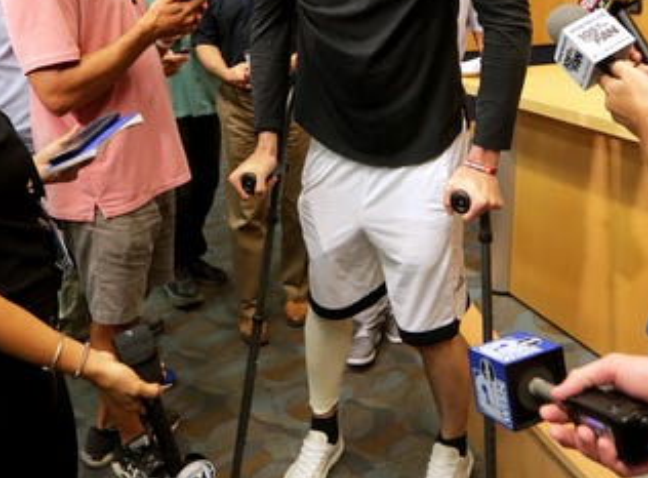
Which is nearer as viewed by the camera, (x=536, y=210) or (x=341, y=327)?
(x=341, y=327)

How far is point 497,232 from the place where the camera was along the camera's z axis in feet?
9.88

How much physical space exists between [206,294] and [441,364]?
1.60 m

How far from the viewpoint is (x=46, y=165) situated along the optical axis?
1295 millimetres

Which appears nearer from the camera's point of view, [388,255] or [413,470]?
[388,255]

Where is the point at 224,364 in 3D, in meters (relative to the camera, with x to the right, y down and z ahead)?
(-0.39, 0.47, 2.72)

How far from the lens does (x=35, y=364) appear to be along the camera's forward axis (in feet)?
3.33

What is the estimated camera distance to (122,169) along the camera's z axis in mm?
1658

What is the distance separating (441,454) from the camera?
2.00 m

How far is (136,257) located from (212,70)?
49.7 inches

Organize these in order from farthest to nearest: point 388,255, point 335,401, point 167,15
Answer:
point 335,401 > point 388,255 > point 167,15

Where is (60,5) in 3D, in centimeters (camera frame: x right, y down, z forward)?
(-59, -52, 143)

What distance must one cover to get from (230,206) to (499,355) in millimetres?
2083

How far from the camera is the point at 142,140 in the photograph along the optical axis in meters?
1.70

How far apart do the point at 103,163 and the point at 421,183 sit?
30.1 inches

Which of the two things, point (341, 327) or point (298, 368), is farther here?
point (298, 368)

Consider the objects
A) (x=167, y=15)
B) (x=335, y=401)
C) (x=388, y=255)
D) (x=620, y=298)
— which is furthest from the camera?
(x=620, y=298)

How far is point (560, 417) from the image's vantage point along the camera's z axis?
85 cm

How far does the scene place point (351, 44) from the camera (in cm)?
159

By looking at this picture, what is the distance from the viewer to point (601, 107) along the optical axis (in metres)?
2.37

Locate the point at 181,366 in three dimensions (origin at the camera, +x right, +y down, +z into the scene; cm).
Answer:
(-56, 48, 269)

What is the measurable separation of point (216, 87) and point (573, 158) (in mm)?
1464

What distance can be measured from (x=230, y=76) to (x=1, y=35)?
957 millimetres
